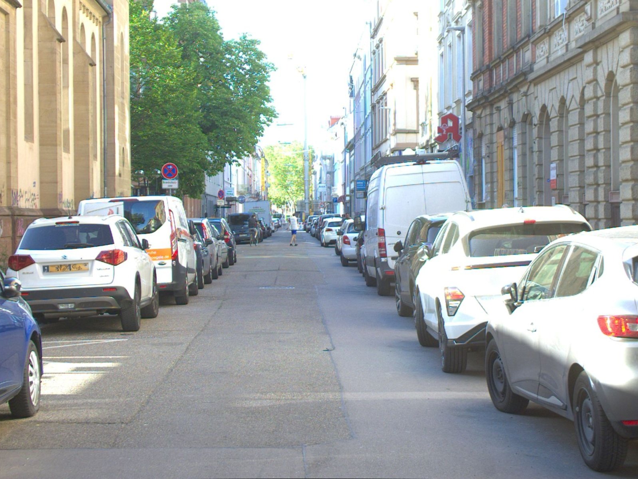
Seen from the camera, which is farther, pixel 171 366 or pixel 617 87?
pixel 617 87

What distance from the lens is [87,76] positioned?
4311cm

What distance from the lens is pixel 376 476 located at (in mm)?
8157

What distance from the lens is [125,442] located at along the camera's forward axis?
918 centimetres

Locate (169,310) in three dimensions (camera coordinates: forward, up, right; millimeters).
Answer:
(22215, -1142, -2439)

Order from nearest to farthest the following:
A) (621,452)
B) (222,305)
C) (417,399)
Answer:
(621,452) → (417,399) → (222,305)

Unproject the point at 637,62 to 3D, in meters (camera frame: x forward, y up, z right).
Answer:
(21.89, 2.81, 5.09)

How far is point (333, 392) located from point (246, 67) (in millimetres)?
59330

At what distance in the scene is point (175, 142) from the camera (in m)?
59.9

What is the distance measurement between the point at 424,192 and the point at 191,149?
3045 cm

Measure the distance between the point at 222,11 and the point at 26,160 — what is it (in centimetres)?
3923

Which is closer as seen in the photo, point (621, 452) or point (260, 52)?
point (621, 452)

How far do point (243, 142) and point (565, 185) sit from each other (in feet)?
125

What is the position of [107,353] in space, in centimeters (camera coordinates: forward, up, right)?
(1532, -128, -237)

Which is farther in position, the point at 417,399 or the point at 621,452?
the point at 417,399

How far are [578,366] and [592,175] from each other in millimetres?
18811

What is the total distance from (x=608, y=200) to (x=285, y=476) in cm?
1725

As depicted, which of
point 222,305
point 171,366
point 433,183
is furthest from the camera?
point 433,183

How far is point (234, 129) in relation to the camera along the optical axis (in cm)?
6613

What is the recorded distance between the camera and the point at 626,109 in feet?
78.2

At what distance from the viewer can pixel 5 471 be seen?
8114 mm

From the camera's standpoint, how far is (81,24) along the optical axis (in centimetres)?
4249

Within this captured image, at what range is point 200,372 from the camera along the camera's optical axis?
13438 mm
